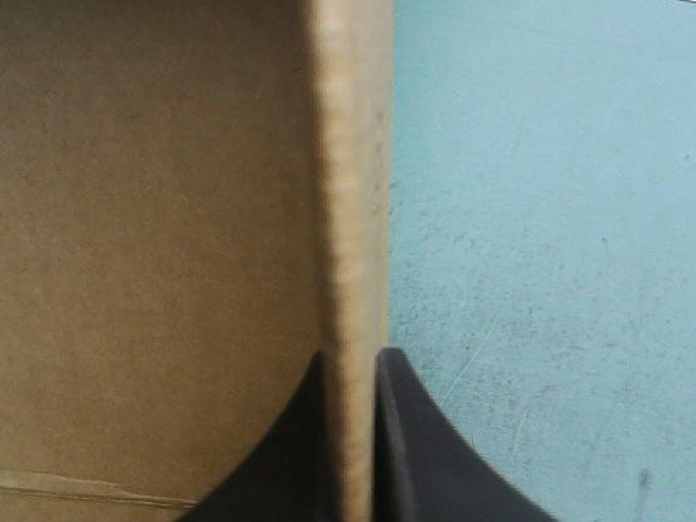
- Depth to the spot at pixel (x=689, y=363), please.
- 38.2 centimeters
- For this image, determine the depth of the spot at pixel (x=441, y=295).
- 40.8 centimeters
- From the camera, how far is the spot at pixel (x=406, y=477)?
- 7.8 centimeters
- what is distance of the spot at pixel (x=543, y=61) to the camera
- 46.6 centimeters
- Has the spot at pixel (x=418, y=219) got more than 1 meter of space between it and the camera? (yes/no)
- no
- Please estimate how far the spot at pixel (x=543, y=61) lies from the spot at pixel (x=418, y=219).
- 16.2 centimeters
